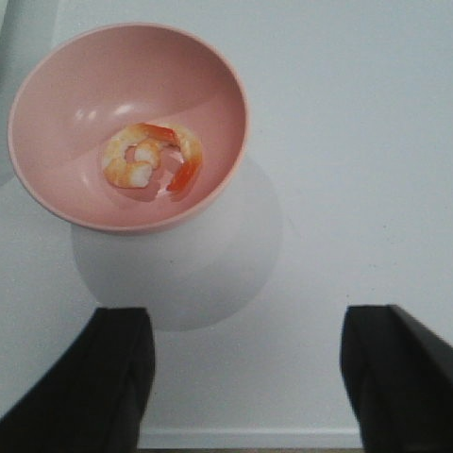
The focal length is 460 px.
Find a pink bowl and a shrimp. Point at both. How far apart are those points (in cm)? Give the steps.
Pink bowl: at (117, 75), depth: about 30.3 cm
Shrimp: at (131, 156), depth: about 30.5 cm
Offset across the image: about 5.2 cm
Depth offset = 30.5 - 30.3 = 0.2 cm
Total distance = sqrt(offset across the image^2 + depth offset^2) = sqrt(5.2^2 + 0.2^2) = 5.2 cm
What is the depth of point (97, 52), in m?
0.29
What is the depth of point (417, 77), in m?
0.35
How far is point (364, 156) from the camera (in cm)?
32.7
